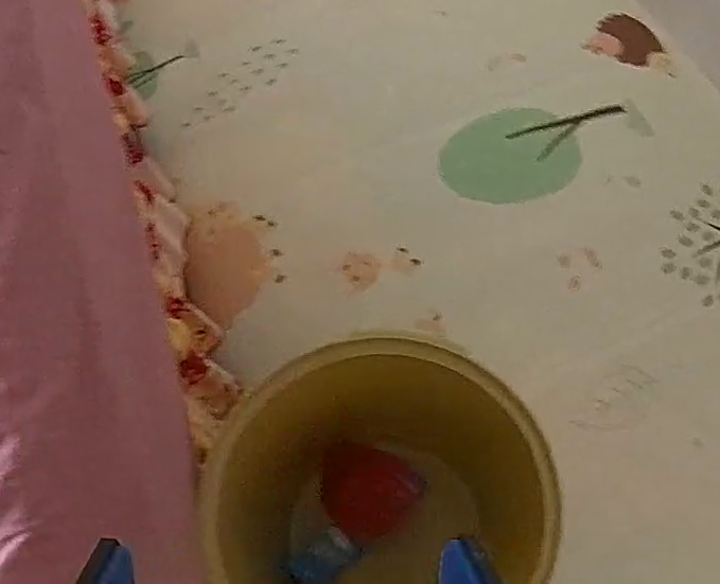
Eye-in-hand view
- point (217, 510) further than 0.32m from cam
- Yes.
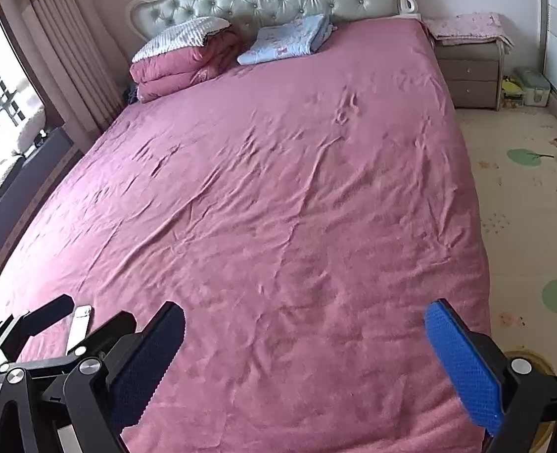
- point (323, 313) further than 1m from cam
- No.
